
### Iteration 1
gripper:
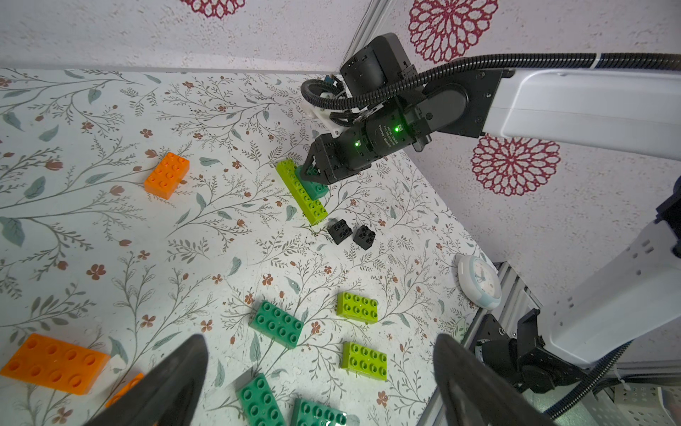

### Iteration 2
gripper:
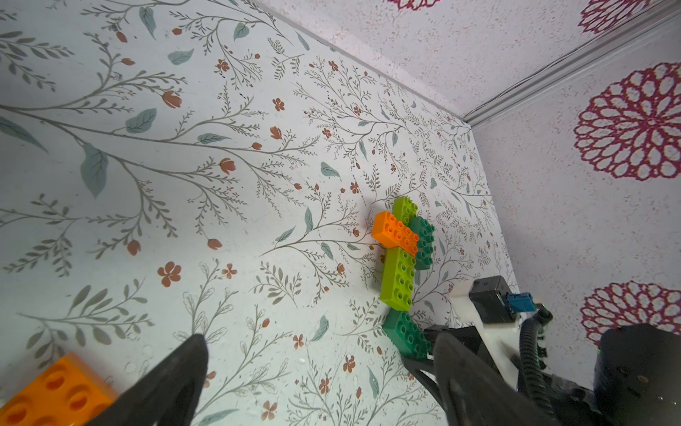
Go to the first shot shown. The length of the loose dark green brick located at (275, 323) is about 63 millimeters.
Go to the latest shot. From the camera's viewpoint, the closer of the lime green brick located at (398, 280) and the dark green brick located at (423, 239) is the lime green brick.
